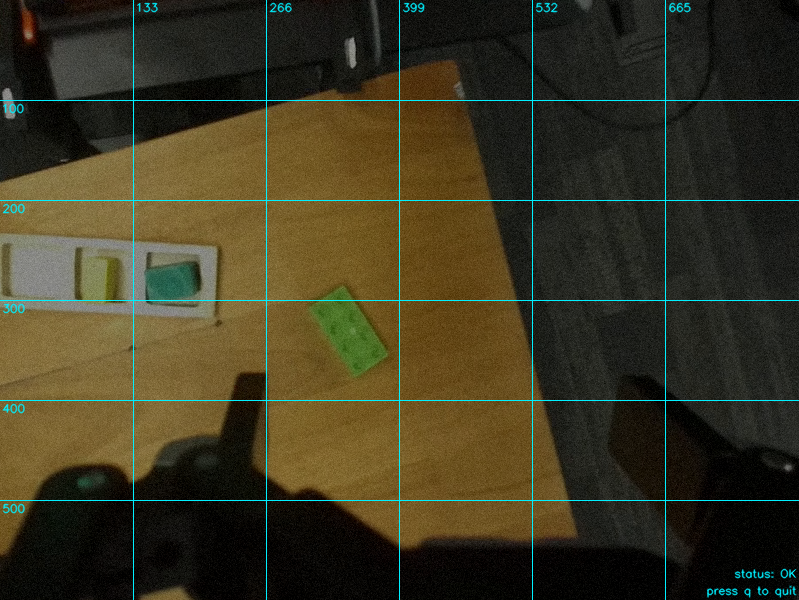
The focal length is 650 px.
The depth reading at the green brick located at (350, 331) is 48.2 cm.
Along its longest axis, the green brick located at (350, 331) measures 6.5 cm.
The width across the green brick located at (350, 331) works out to 3.4 cm.
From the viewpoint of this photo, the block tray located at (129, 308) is 47.5 cm away.
